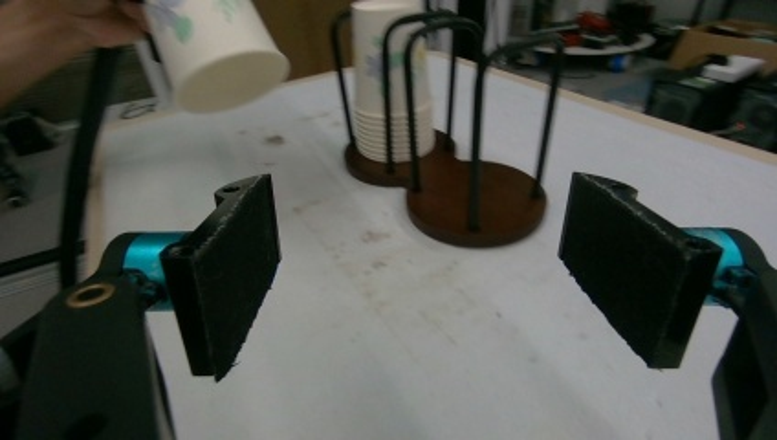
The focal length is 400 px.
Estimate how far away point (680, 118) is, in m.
1.31
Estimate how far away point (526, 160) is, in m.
0.37
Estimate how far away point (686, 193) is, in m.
0.31
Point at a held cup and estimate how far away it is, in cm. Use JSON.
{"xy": [215, 44], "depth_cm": 20.2}
